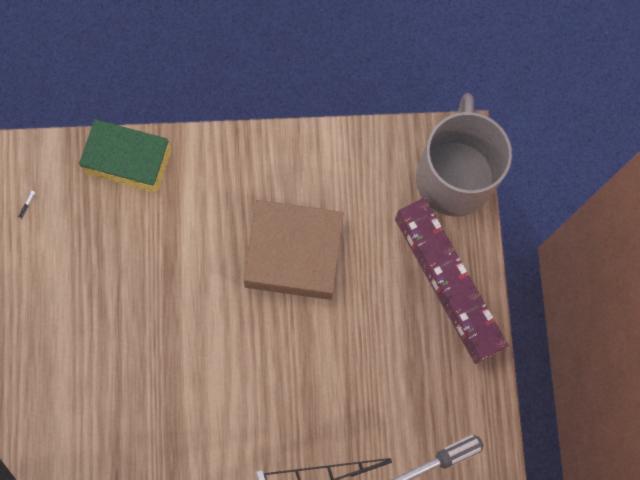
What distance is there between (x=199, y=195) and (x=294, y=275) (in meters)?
0.156

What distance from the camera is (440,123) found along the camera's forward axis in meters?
1.048

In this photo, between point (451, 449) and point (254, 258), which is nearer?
point (451, 449)

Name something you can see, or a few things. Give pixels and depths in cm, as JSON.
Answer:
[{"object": "mug", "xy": [463, 162], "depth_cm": 113.3}, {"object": "sponge", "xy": [125, 156], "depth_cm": 109.0}]

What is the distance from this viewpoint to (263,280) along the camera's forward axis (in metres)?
1.054

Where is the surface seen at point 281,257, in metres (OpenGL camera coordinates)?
(-0.042, -0.019, -1.061)

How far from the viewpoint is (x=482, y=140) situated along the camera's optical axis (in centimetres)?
110.4

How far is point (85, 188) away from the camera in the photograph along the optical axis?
3.664 feet

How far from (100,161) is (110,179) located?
0.100 feet

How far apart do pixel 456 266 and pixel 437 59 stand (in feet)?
3.463

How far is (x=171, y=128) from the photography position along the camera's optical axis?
113.7 centimetres

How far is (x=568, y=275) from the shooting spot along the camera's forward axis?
5.713 feet

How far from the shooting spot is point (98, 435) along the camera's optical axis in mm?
1050

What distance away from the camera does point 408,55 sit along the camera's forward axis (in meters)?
2.034

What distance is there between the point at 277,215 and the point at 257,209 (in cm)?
2.3

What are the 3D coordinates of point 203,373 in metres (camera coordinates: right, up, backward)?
(-0.129, -0.147, -1.069)

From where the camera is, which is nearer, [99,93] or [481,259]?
[481,259]

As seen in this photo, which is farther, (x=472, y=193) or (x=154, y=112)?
(x=154, y=112)
